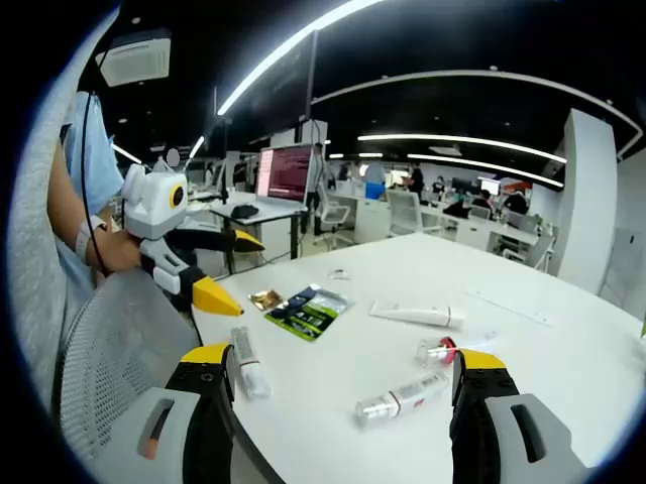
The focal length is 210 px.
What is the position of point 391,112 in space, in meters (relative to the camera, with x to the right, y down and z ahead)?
(1.114, -2.867, 3.571)

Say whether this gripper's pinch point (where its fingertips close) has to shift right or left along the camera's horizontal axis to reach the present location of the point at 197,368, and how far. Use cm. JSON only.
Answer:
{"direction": "left", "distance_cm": 7.6}

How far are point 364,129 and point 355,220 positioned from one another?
3078 millimetres

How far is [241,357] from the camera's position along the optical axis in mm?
230

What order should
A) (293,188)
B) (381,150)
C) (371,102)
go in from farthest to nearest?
1. (381,150)
2. (371,102)
3. (293,188)

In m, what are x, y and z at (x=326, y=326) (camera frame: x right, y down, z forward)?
(-0.017, 0.125, 0.351)

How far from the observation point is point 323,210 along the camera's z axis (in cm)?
292.7

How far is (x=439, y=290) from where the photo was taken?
504mm

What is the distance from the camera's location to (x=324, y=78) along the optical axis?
2579mm

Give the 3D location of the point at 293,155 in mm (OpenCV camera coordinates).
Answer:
(-161, -363, 729)

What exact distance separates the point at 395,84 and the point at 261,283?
142.70 inches

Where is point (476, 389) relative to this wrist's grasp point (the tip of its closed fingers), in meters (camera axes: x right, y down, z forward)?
(0.046, 0.001, -0.068)

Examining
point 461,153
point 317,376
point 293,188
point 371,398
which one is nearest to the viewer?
point 371,398

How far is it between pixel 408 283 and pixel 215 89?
4.859 ft

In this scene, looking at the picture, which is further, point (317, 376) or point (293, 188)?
point (293, 188)

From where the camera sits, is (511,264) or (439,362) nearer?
(439,362)

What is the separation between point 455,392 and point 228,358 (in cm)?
11.5

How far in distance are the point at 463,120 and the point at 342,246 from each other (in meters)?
3.366

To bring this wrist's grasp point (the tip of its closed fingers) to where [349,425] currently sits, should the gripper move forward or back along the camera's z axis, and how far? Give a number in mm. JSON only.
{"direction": "forward", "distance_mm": 52}

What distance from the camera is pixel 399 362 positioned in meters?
0.277

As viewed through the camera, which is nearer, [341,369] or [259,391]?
[259,391]

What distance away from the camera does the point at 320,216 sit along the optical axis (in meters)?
2.914

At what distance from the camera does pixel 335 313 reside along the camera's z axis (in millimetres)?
389

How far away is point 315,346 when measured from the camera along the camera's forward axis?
0.996ft

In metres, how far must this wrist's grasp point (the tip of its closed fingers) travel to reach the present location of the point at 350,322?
0.253

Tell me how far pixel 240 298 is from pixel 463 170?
5.540m

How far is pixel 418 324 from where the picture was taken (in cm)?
36.8
